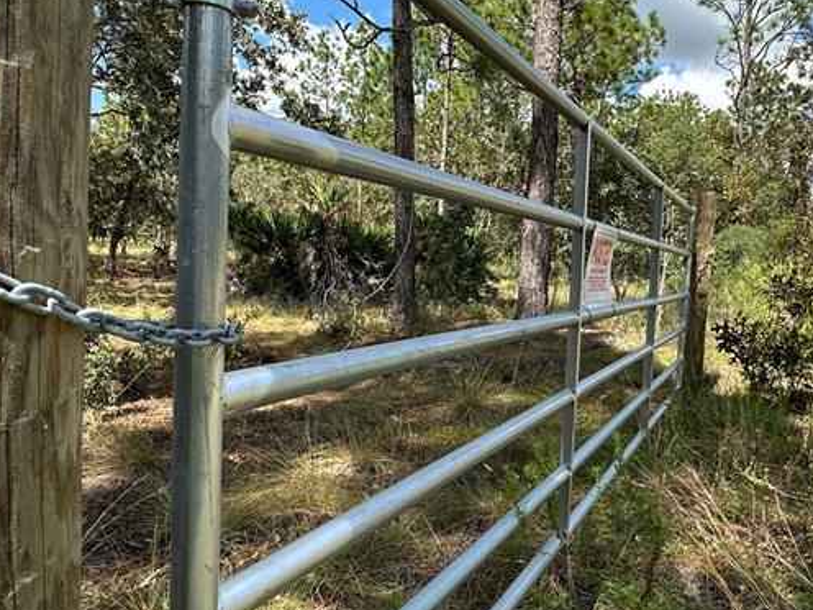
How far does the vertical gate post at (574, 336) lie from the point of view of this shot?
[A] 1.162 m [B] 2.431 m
B
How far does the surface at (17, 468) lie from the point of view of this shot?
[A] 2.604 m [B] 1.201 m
B
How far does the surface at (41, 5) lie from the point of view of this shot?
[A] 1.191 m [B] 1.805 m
A
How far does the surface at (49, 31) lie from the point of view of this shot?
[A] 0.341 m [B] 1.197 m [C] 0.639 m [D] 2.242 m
B
